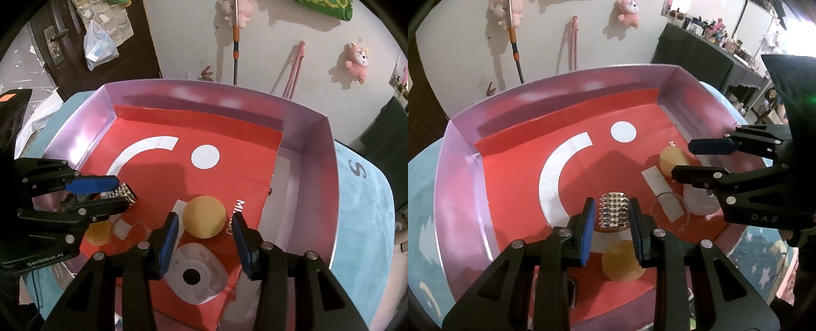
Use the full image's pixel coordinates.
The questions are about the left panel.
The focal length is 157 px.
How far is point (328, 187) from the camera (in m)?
0.090
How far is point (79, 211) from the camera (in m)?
0.090
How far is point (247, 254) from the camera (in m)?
0.072
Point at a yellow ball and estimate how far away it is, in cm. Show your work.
Position in the image: (204, 216)
Edge pixels: (204, 195), (204, 239)
Span in the image = 239 - 195 = 44 px
Physical span: about 3.5 cm
Depth = focal length * physical span / span in the image = 157 * 3.5 / 44 = 12.5 cm
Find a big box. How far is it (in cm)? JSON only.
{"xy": [316, 163], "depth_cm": 11.9}
